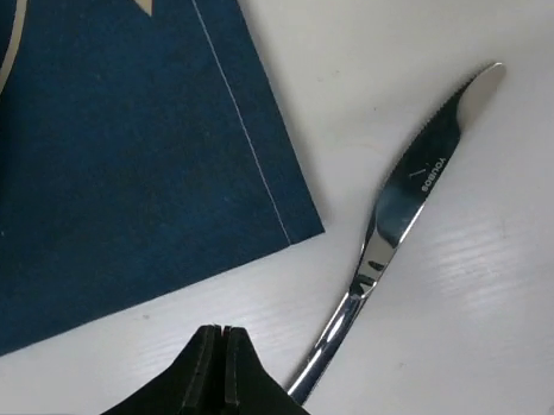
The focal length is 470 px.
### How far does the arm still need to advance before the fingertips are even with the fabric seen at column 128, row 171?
That'd be 0.103 m.

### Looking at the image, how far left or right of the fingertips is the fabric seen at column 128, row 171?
Around 0.049 m to the left.

